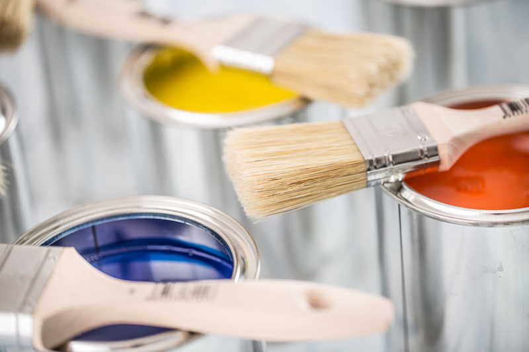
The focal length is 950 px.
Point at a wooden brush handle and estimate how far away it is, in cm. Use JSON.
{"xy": [202, 306], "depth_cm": 36.1}
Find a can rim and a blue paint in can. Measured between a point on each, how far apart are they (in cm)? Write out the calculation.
Can rim: at (161, 207), depth ≈ 43.4 cm
Blue paint in can: at (147, 256), depth ≈ 43.9 cm
Gap in the image plane ≈ 2.4 cm
Depth gap = 43.9 - 43.4 = 0.5 cm
Total distance = √(gap in the image plane² + depth gap²) = √(2.4² + 0.5²) = 2.5 cm
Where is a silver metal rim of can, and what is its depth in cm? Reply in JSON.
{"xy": [189, 117], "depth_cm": 50.9}
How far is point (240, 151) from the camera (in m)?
0.431
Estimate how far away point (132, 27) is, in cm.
57.0
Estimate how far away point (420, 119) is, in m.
0.432
